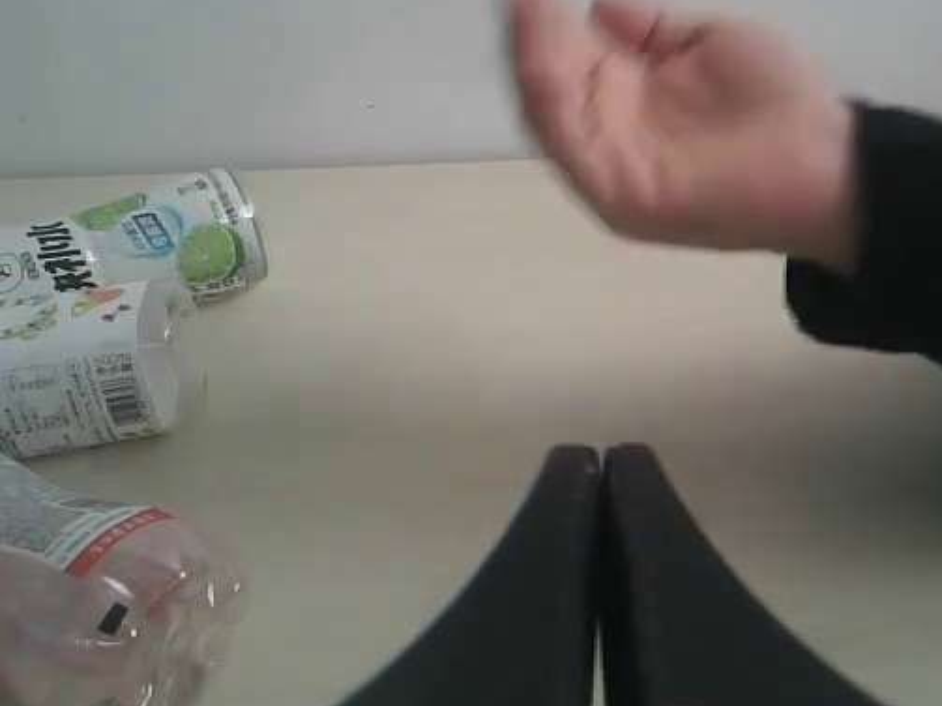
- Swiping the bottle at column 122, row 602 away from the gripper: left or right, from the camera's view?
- left
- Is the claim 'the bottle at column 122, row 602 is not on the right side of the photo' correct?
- yes
